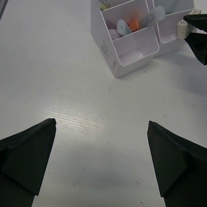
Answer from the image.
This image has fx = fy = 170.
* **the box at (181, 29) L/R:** Right
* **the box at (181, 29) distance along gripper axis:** 9.0 inches
